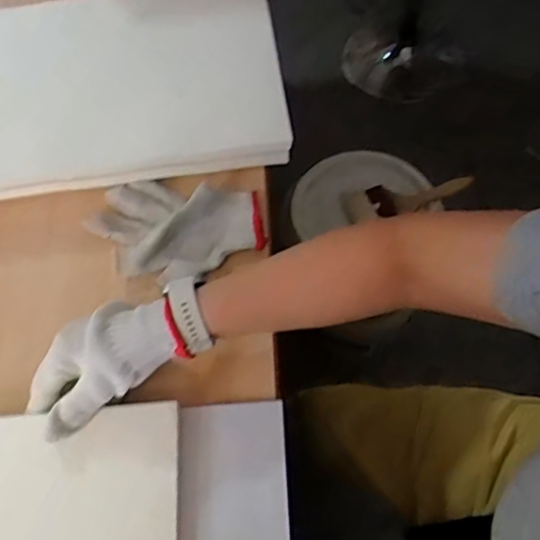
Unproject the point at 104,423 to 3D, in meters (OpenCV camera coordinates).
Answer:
(-0.127, 0.118, 0.453)

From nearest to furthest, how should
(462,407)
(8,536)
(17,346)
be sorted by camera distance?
(8,536) < (17,346) < (462,407)

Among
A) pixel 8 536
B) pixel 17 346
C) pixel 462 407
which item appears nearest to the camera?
pixel 8 536

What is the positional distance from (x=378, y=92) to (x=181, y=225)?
1.259 meters

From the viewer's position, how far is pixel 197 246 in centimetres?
54.9

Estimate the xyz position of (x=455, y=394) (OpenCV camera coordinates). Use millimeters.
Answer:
(222, 149, 699)

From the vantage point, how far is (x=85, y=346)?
43.5 centimetres

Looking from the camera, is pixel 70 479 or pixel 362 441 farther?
pixel 362 441

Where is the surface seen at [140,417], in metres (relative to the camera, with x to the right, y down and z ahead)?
(-0.101, 0.114, 0.456)

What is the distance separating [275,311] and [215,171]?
18.4 cm

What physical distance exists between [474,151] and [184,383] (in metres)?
1.377

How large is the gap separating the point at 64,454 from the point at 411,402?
0.444 meters

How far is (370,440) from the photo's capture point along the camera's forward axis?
0.722 metres

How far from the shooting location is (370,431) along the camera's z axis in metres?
0.732

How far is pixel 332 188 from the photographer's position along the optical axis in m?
1.003

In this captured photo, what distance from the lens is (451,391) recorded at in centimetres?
70.5

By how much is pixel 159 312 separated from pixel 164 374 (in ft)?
0.234

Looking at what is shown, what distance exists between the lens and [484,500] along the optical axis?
56.8 cm

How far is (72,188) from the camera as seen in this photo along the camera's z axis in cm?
58.5

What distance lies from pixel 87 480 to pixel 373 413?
16.32 inches

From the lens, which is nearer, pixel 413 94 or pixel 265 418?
pixel 265 418

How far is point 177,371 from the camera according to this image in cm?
49.5
